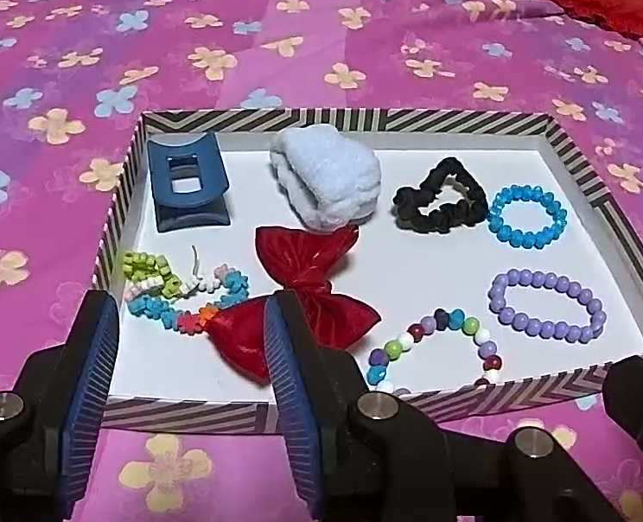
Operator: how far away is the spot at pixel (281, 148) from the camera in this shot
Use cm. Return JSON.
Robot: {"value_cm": 34.1}
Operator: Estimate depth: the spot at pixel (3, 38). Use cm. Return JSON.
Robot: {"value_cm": 51.2}
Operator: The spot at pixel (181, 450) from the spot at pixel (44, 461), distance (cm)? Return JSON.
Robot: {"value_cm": 17.8}
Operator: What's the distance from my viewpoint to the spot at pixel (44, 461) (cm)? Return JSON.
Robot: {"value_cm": 6.8}
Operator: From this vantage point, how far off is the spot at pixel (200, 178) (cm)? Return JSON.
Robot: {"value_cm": 32.6}
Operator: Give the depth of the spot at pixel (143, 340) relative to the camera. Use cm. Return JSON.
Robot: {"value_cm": 26.8}
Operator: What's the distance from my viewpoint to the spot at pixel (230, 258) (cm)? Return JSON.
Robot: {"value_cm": 31.5}
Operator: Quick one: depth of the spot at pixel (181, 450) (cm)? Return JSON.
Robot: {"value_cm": 23.4}
